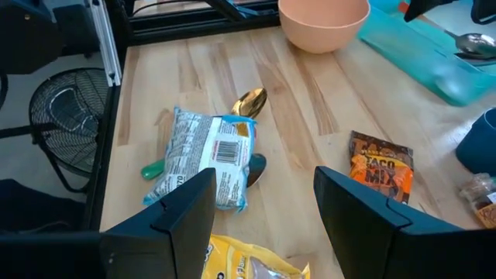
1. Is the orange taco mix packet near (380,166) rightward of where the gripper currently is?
Yes
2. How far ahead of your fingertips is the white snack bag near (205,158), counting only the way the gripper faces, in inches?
5.7in
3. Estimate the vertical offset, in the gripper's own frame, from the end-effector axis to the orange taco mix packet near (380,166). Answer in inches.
Down by 3.2in
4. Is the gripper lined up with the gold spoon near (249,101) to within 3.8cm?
Yes
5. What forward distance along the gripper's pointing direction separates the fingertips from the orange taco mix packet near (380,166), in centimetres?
17.0cm
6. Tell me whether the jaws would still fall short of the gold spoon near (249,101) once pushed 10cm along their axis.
Yes
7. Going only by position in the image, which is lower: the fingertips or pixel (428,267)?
Pixel (428,267)
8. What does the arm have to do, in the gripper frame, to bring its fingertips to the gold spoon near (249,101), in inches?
Left by 0.3in; down by 0.9in; forward by 10.0in
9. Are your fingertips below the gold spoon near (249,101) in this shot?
Yes
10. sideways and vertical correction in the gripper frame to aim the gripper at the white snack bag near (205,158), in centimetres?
Left by 5.4cm; down by 5.9cm
